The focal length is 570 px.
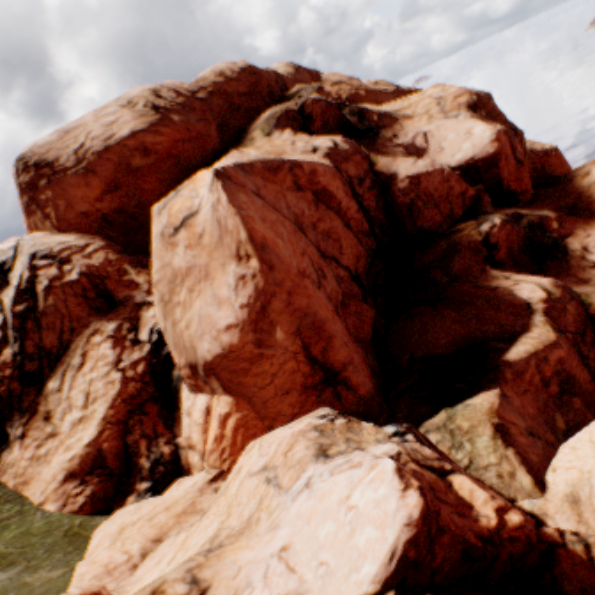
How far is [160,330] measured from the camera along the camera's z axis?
30.7 meters

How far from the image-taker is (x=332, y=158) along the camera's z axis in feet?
114

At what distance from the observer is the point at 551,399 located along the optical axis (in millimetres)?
22527

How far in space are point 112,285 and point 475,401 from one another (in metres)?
21.7

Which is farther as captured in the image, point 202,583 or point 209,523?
point 209,523

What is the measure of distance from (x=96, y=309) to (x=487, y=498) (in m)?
25.5

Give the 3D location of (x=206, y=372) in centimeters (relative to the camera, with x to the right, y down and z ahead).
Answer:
(-385, 342, 2536)

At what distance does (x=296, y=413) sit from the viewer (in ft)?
76.4

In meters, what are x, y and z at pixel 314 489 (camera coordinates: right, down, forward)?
(0.45, 4.95, 14.08)

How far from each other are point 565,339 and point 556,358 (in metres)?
2.86

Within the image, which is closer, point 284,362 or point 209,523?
point 209,523

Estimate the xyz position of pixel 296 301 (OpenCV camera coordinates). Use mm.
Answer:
(84, 289, 23579)

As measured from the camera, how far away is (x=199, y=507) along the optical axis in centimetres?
2305

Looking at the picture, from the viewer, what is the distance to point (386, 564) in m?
10.7

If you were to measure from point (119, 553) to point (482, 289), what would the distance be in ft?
68.0

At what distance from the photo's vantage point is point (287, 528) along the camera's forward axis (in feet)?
44.5

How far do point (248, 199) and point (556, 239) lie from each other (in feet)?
64.4

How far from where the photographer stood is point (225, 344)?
24.2m

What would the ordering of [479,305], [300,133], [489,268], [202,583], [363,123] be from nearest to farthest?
[202,583] → [479,305] → [489,268] → [300,133] → [363,123]

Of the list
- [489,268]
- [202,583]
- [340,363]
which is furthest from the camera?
[489,268]

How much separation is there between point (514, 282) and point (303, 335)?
12.9m

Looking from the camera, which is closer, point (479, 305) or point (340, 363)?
point (340, 363)

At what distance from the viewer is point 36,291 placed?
33.4 m
